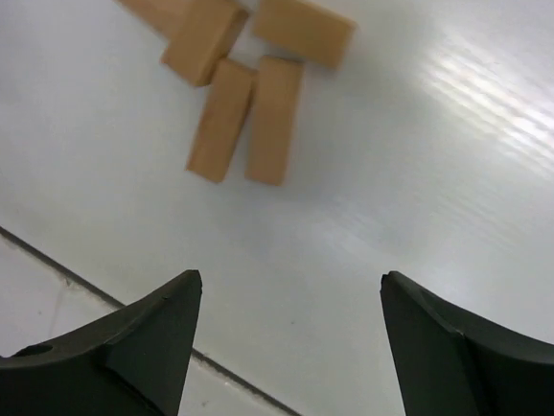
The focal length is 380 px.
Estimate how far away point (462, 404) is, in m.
0.077
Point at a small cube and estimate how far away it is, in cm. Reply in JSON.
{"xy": [159, 6], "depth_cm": 21.2}
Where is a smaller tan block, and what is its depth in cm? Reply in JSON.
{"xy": [215, 19], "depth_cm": 20.1}
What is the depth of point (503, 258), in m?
0.239
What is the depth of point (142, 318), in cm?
9.2
